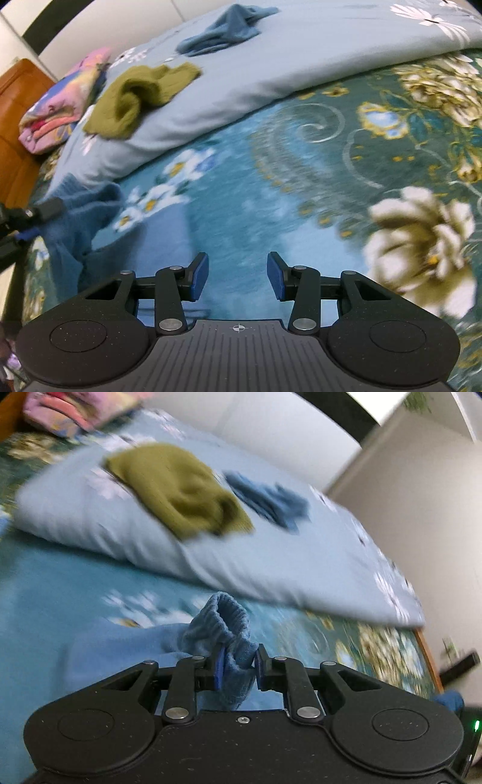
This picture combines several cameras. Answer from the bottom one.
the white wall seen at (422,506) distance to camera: 183 centimeters
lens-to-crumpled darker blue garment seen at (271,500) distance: 61 centimeters
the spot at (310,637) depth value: 47 centimeters
